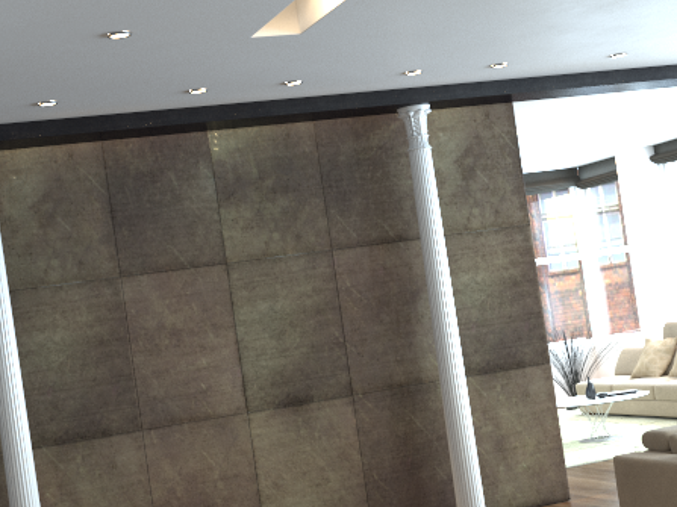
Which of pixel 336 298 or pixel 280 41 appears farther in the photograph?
pixel 336 298

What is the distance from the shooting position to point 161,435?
8672mm

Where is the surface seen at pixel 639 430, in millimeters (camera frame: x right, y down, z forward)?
(2900, 1709, 12993)

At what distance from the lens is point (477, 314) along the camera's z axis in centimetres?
953

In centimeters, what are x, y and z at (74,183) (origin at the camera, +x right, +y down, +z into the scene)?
(-170, -45, 863)

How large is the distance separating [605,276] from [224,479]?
32.7 ft

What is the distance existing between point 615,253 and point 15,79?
38.9 feet

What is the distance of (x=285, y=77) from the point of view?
313 inches

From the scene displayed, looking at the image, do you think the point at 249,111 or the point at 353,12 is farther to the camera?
the point at 249,111

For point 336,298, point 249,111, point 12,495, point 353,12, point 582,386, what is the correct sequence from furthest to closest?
point 582,386
point 336,298
point 249,111
point 12,495
point 353,12

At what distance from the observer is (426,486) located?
928 cm

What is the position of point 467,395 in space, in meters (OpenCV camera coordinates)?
(0.87, 0.97, 9.13)

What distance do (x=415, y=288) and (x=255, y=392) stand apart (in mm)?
1370

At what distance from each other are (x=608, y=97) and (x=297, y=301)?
11.7 ft

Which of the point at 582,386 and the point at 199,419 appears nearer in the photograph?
the point at 199,419

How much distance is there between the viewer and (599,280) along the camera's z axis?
1789 cm

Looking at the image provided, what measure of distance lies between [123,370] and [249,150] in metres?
1.70

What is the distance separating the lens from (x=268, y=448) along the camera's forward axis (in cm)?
892

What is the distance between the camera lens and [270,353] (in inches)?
354

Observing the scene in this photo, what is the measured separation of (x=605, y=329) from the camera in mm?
17878

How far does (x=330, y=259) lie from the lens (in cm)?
918

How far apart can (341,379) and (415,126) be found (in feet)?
5.88

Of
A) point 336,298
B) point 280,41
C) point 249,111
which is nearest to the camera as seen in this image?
point 280,41
